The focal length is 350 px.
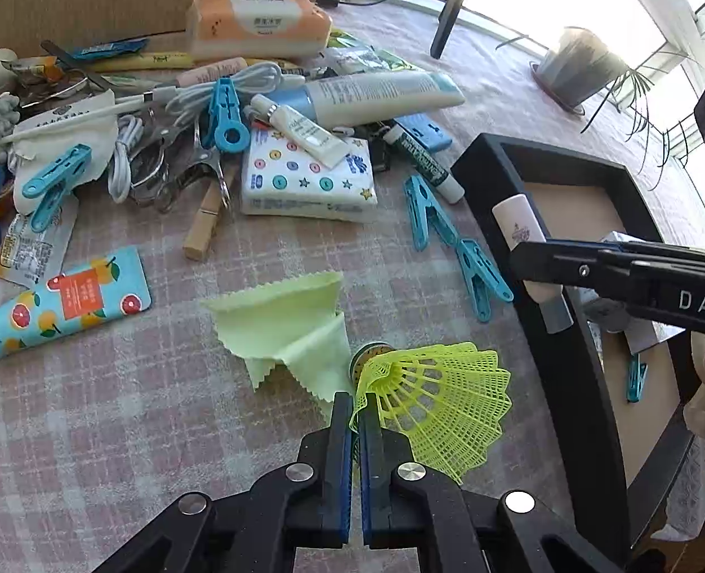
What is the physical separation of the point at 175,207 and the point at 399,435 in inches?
6.56

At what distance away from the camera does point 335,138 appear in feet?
0.63

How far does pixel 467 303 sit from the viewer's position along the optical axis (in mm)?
217

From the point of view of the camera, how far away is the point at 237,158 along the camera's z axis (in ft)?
0.58

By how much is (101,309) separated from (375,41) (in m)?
0.36

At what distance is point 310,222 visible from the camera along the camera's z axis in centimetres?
20.0

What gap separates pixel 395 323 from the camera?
0.19 meters

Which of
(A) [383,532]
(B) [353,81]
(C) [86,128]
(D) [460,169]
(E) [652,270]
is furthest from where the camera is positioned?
(D) [460,169]

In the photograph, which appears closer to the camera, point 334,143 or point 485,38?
point 334,143

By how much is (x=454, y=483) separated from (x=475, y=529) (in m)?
0.01

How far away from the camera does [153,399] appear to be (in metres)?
0.14

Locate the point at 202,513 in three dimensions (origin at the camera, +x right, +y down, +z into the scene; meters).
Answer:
(-0.033, 0.048, 0.057)

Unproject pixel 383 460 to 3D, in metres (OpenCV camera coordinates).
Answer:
(0.008, 0.045, 0.082)

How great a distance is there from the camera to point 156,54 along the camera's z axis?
203 mm

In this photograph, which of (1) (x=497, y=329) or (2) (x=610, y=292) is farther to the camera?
(1) (x=497, y=329)

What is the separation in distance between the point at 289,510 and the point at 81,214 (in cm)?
19.4

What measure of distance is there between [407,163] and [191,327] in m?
0.19

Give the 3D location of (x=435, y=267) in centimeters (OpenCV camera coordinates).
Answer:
(5.3, -1.2, 21.8)

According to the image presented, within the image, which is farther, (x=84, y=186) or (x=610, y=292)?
(x=84, y=186)

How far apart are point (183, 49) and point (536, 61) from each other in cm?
63.1

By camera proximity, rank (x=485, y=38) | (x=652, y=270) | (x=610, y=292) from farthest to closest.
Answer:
(x=485, y=38) → (x=610, y=292) → (x=652, y=270)

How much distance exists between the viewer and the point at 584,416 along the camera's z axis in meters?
0.18

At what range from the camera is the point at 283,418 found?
0.509 feet
